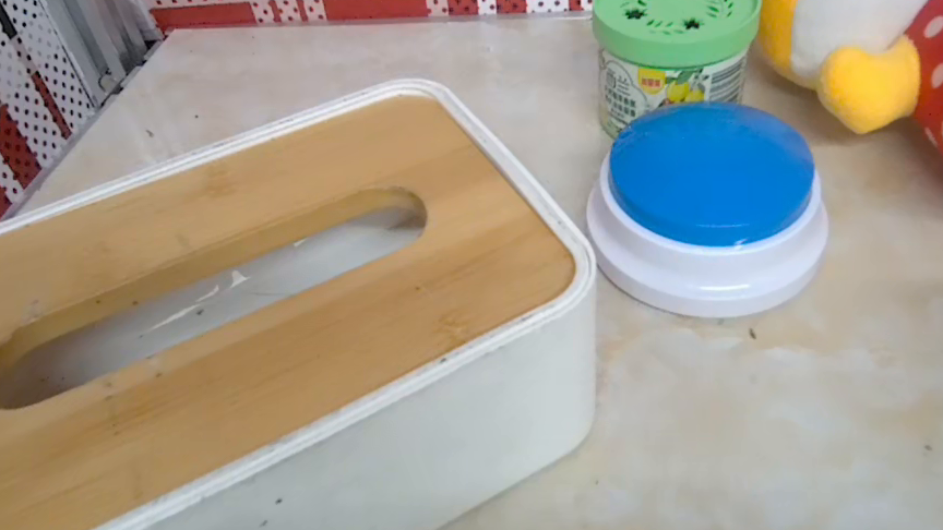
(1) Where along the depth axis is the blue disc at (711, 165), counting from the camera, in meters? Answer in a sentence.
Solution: The z-distance from the camera to the blue disc at (711, 165) is 0.264 meters.
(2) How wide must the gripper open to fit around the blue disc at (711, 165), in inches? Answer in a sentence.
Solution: From the image, the width of the blue disc at (711, 165) is estimated at 2.8 inches.
